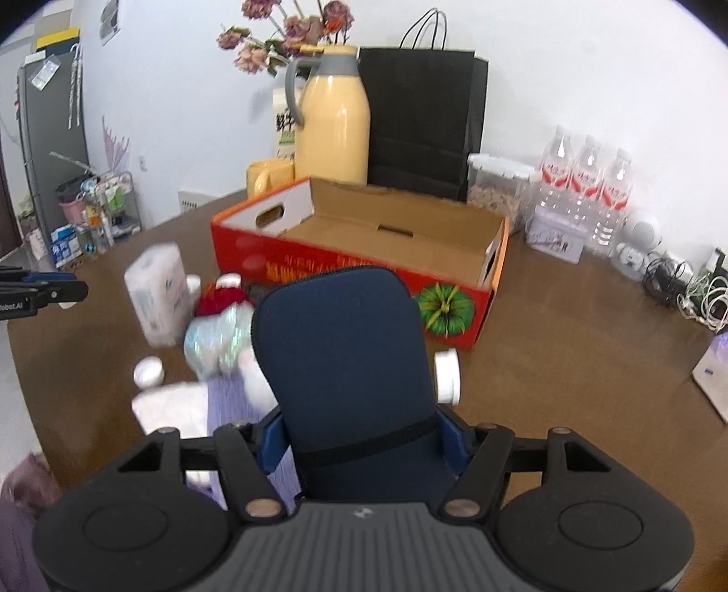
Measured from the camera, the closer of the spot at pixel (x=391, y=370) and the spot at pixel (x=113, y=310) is the spot at pixel (x=391, y=370).
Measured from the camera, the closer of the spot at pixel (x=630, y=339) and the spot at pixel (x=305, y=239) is the spot at pixel (x=630, y=339).
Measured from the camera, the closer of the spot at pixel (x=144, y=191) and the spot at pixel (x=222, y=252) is the spot at pixel (x=222, y=252).
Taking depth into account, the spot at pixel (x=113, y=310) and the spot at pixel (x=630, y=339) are 26 inches apart.
